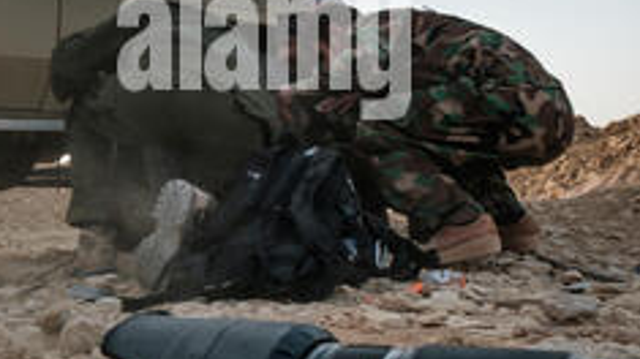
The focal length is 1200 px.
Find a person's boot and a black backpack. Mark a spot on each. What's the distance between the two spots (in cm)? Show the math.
Person's boot: at (167, 229), depth ≈ 272.5 cm
Black backpack: at (287, 235), depth ≈ 265.7 cm
Gap across the image ≈ 27.1 cm
Depth gap = 272.5 − 265.7 = 6.8 cm
Distance = √(gap across the image² + depth gap²) = √(27.1² + 6.8²) = 27.9 cm
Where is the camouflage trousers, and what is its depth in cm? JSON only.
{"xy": [467, 148], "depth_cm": 322.5}
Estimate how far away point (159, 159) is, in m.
3.05
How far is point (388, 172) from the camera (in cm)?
312.6
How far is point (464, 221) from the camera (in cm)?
303.9
